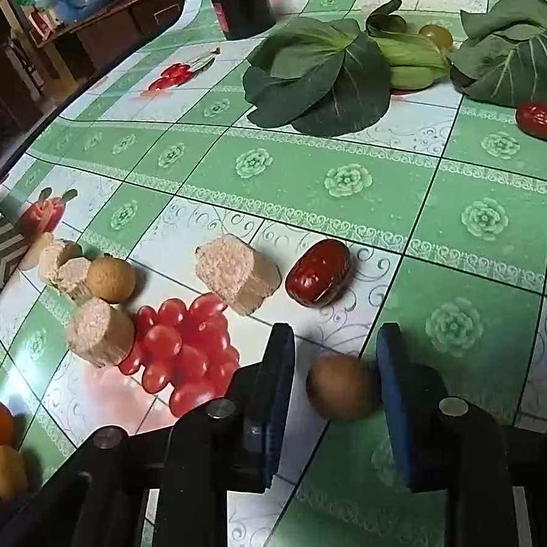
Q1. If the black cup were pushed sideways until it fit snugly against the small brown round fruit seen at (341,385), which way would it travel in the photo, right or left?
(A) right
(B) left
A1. A

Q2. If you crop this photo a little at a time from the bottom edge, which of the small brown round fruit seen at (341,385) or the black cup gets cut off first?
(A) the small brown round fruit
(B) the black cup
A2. A

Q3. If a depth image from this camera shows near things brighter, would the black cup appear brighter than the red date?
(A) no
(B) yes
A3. A

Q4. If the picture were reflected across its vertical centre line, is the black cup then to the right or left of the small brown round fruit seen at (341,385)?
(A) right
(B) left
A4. A

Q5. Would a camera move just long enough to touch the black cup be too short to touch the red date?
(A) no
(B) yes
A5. A

